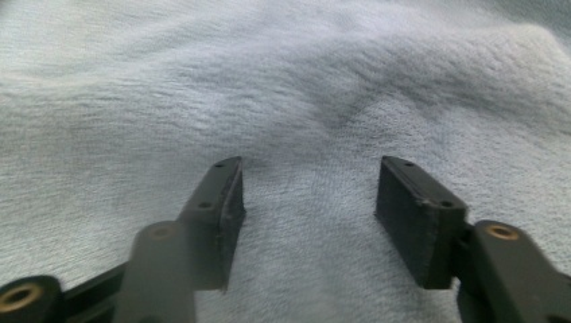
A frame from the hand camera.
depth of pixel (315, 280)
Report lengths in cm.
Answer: Roughly 9.0 cm.
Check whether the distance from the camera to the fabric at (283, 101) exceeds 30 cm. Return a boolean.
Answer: False
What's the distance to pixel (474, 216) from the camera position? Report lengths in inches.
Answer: Roughly 3.8 in.
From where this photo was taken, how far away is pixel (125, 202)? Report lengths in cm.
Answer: Roughly 12.0 cm.
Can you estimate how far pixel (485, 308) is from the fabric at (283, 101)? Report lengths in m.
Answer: Roughly 0.095 m.
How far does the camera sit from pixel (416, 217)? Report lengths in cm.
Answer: Roughly 7.6 cm.
